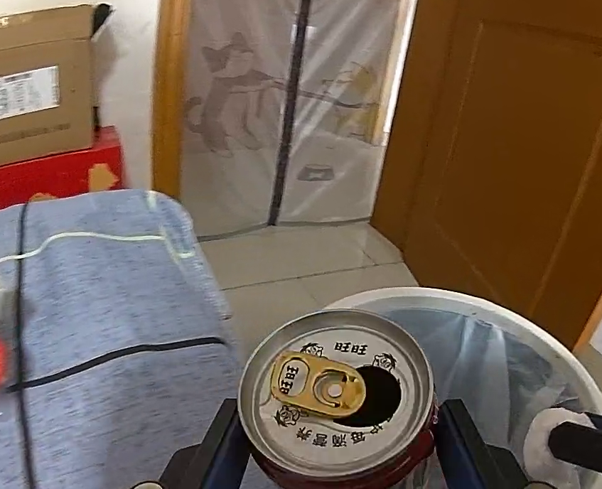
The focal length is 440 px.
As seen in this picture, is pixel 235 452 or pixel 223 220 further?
pixel 223 220

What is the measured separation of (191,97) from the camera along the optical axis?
47.24 inches

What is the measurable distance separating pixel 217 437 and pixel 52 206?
0.43m

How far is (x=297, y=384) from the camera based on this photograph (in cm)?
10.5

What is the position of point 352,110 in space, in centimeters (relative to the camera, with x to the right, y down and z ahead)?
(17.0, -46.2, 144.7)

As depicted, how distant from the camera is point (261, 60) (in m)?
1.23

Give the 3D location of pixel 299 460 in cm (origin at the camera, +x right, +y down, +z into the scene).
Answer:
(-0.1, 4.8, 9.0)

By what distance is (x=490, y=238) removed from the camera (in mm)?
984

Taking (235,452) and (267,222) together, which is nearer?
(235,452)

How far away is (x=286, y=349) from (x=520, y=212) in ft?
2.97

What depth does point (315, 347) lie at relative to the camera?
4.39 inches

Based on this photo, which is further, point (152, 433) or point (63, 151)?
point (63, 151)

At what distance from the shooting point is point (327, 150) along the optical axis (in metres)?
1.49

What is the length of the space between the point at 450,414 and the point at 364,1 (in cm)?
142.8

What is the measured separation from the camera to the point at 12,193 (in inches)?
26.69

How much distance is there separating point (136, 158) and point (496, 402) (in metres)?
0.89

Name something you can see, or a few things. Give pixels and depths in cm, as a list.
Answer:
- wooden door (557,32): 71.6 cm
- tissue (539,441): 17.1 cm
- bin (526,329): 33.4 cm
- red milk-drink can (344,430): 9.4 cm

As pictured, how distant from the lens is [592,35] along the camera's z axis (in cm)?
61.9
